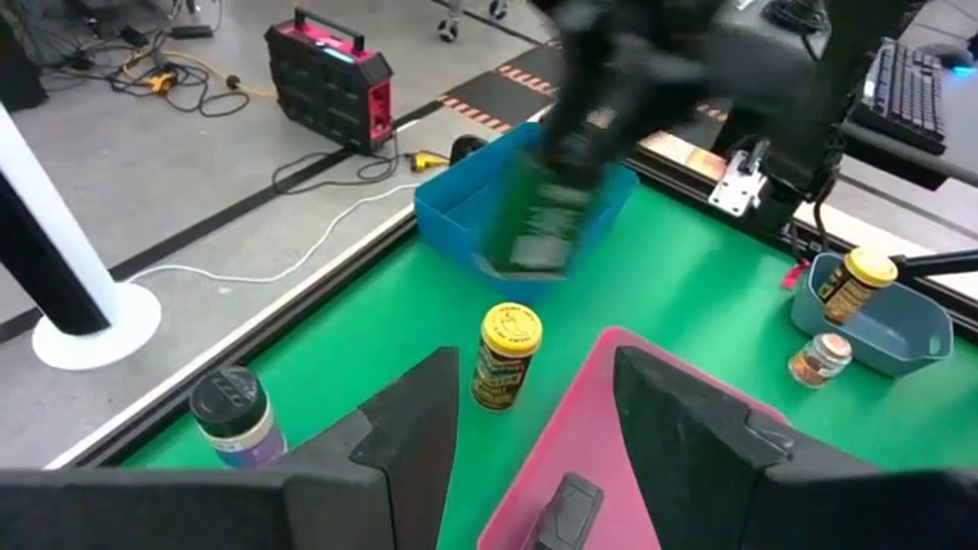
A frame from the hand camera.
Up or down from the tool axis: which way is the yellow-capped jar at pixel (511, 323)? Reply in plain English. In the tool frame, the vertical direction toward the yellow-capped jar at pixel (511, 323) is down.
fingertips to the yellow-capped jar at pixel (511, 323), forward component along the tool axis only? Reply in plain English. Only counting the approach direction, the yellow-capped jar at pixel (511, 323) is forward of the fingertip plane by 27.9 centimeters.
